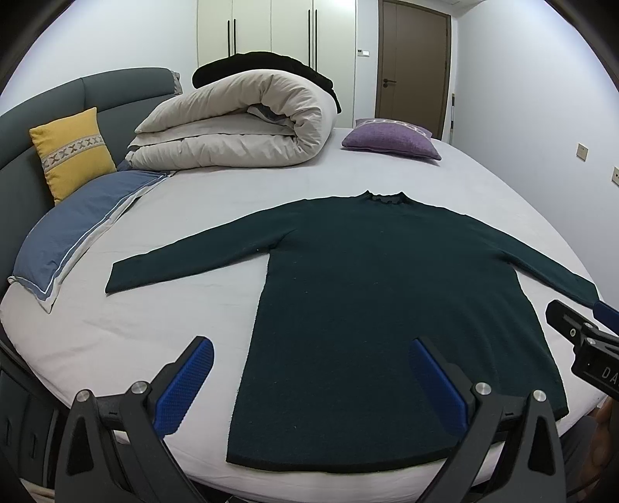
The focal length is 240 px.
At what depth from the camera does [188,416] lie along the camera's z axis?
19.8 centimetres

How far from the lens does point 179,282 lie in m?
0.350

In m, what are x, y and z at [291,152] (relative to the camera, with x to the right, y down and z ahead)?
(-0.060, -0.367, 0.692)

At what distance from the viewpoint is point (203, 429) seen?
0.190m

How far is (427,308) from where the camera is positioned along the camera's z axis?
29.3cm

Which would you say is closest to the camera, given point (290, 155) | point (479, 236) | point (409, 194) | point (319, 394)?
point (319, 394)

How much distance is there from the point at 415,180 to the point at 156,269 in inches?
29.00

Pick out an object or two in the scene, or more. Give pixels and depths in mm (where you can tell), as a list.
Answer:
- rolled beige duvet [240,124]: 706 mm
- dark green long-sleeved sweater [371,294]: 318 mm
- blue pillow [74,236]
- pale bed sheet [163,325]: 287 mm
- yellow cushion [74,155]
- purple cushion [391,139]: 824 mm

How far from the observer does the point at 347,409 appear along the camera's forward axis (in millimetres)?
205

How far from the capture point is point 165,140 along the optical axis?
0.719 meters

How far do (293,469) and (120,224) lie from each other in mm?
717

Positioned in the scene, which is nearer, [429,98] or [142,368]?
[142,368]

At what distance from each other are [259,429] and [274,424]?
0.016 m

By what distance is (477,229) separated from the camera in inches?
17.51

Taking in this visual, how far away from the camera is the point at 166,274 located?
361 millimetres

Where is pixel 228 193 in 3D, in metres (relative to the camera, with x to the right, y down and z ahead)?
(-0.222, -0.203, 0.596)

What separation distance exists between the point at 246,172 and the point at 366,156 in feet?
1.518

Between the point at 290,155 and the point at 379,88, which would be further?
the point at 379,88
